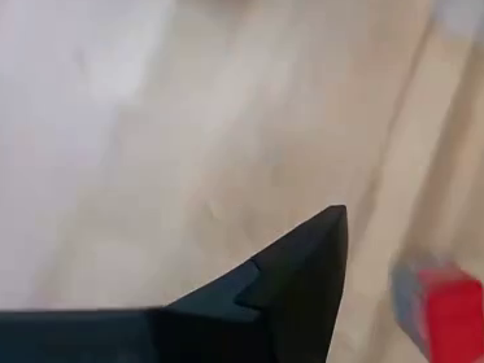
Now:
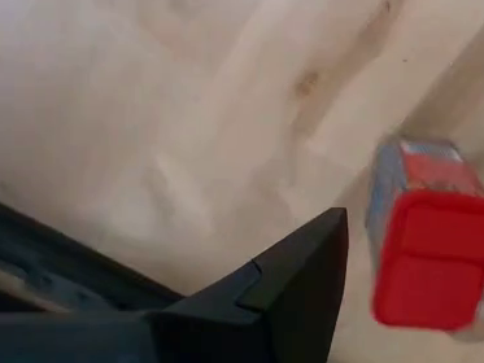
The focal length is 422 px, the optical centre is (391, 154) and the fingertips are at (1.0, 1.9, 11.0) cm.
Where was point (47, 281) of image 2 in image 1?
out of view
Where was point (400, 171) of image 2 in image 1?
[415, 283]
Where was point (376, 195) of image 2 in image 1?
[400, 305]
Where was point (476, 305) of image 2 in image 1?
out of view
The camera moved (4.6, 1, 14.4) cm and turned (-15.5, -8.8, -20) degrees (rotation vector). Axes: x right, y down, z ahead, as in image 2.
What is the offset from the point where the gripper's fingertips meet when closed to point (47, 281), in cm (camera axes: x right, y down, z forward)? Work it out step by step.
In image 1: out of view, so can't triangulate
Depth ≈ 22.3 cm
Right of the camera ≈ -18.5 cm
Down from the camera ≈ 6.8 cm
From the fingertips = (right, down, depth) - fingertips = (-18.5, 6.8, 22.3) - (1.0, 1.9, 11.0) = (-19.5, 4.9, 11.3) cm
If I closed now, would that point be between the fingertips? no
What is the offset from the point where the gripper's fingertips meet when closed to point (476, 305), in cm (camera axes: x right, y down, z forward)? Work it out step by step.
In image 1: out of view, so can't triangulate
Depth ≈ 18.0 cm
Right of the camera = (x - centre x) · depth / focal length = (476 - 391) · 18.0 / 422 = 3.6 cm
Down from the camera = (y - centre y) · depth / focal length = (305 - 154) · 18.0 / 422 = 6.4 cm
From the fingertips = (right, down, depth) - fingertips = (3.6, 6.4, 18.0) - (1.0, 1.9, 11.0) = (2.6, 4.5, 7.0) cm
If I closed now, would that point be between the fingertips? no
